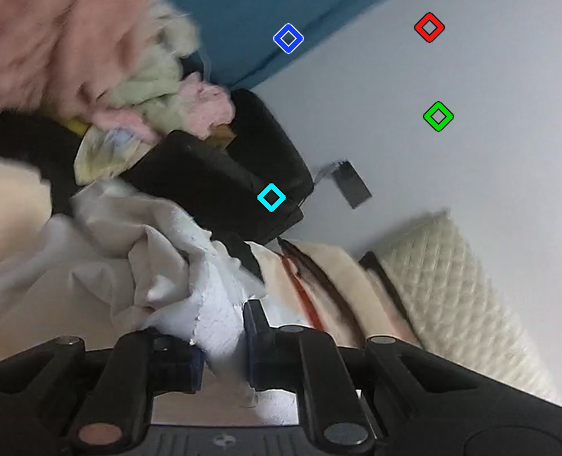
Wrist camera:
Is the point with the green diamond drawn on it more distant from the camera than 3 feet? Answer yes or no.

Yes

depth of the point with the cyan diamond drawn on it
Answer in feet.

About 4.1 feet.

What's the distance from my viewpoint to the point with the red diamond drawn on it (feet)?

The depth is 5.1 feet.

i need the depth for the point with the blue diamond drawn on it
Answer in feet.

I'd say 5.7 feet.

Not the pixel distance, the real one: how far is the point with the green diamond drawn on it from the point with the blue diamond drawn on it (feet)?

roughly 2.4 feet

